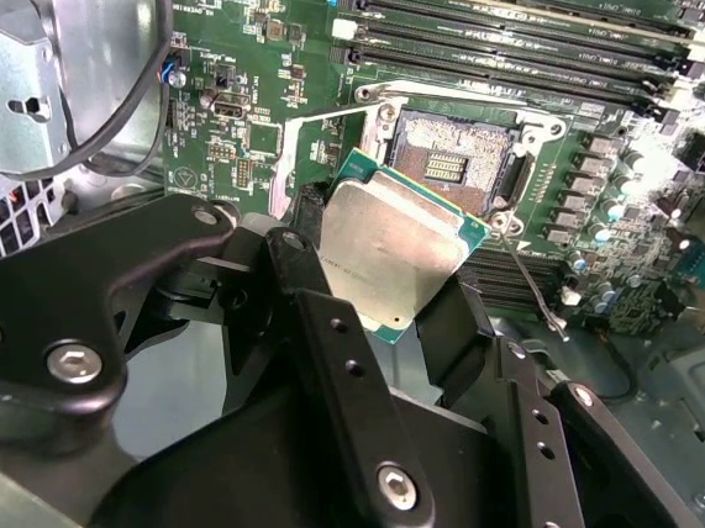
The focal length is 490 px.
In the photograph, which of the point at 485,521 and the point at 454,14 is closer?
the point at 485,521

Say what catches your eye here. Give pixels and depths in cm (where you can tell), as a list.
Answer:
- thin wire locking lever (531,279)
- green motherboard (250,54): 22.1 cm
- cpu cover (284,165)

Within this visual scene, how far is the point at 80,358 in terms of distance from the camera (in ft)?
0.21

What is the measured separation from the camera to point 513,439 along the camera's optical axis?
0.09 metres

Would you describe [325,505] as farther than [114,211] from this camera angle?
No

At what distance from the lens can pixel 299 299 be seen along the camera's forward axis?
0.09m

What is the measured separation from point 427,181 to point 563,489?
0.19m

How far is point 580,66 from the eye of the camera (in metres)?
0.22

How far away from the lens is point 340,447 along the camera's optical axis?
0.219 ft

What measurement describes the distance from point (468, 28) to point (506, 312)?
0.17 m

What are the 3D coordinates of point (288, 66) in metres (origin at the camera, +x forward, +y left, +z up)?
(0.224, 0.029, 0.091)

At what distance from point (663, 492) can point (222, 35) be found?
8.83 inches

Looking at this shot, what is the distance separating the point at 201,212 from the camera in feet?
0.36

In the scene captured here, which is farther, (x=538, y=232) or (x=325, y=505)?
(x=538, y=232)

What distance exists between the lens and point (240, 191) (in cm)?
26.0

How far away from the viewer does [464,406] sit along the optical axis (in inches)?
4.48

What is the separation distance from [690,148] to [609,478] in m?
0.21

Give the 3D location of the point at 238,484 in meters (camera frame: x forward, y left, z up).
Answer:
(0.063, 0.015, -0.029)
